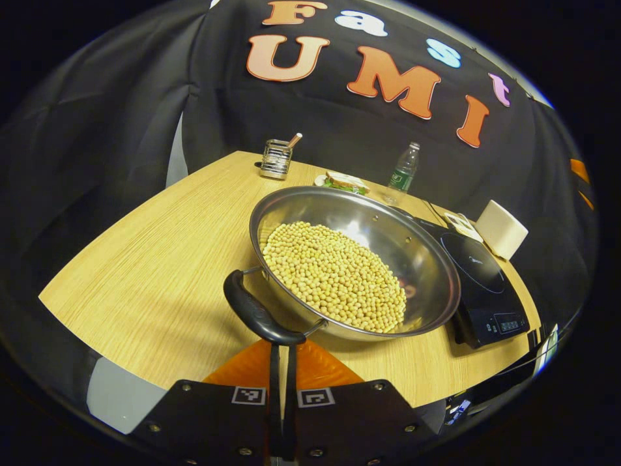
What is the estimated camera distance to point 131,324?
12.8 centimetres

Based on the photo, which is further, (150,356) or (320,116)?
(320,116)

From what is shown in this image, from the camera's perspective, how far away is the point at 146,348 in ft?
0.38

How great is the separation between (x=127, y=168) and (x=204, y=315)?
70.3 cm

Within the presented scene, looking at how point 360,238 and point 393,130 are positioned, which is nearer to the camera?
point 360,238

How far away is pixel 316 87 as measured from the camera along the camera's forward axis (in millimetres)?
612

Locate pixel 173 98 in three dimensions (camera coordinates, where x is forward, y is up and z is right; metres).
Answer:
(0.496, 0.591, -0.491)

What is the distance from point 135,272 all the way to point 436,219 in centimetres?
77.8

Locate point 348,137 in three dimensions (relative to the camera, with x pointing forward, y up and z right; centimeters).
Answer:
(74.1, 42.6, 16.4)

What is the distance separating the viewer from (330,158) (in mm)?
808

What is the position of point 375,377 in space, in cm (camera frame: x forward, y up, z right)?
(16.0, -16.8, 7.5)

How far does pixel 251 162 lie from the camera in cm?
61.1

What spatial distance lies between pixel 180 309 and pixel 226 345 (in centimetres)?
6.4

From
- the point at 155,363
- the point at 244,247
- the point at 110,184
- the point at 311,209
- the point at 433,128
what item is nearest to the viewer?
the point at 155,363

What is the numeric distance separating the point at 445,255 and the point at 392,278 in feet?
0.30

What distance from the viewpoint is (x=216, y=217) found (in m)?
0.32

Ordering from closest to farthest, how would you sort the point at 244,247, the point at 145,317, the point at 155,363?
the point at 155,363 → the point at 145,317 → the point at 244,247

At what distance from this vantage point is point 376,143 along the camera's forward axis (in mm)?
740

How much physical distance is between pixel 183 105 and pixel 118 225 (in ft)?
2.23

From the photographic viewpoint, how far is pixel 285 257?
0.872ft

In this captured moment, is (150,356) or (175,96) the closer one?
(150,356)

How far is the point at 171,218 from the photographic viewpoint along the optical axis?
0.924 feet

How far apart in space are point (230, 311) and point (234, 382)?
0.419 ft
